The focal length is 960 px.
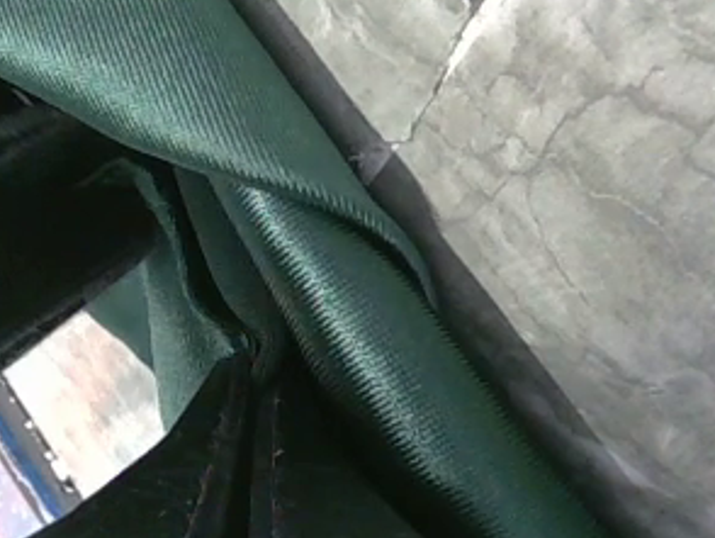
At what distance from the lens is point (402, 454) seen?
0.10 metres

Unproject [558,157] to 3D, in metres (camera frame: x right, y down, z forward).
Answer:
(0.018, -0.010, 0.088)

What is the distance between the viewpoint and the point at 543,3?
8.0 cm

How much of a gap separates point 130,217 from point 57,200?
0.01 meters

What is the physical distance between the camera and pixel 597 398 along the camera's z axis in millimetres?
100

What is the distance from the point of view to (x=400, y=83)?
3.93 inches

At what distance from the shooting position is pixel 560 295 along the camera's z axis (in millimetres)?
97

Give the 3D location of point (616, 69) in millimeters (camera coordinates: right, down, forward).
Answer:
(21, -16, 78)

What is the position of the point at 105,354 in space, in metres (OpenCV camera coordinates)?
(-0.065, 0.022, 0.244)

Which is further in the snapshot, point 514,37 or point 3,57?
point 3,57

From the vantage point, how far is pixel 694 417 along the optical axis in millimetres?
91

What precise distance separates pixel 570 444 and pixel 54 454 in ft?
1.03

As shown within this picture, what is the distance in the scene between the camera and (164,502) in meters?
0.09

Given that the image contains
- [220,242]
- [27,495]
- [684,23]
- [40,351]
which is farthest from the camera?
[27,495]

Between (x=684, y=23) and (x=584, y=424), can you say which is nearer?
(x=684, y=23)

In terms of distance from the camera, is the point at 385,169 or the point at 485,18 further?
the point at 385,169

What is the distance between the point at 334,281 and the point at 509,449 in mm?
26

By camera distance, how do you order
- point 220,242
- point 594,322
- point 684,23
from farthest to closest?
point 220,242, point 594,322, point 684,23

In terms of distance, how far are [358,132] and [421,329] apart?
24mm

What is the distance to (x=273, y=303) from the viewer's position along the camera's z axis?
0.414 ft

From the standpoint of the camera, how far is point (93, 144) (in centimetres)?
13.5

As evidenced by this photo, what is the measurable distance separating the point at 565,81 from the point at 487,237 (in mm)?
23

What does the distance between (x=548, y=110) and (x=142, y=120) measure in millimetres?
48
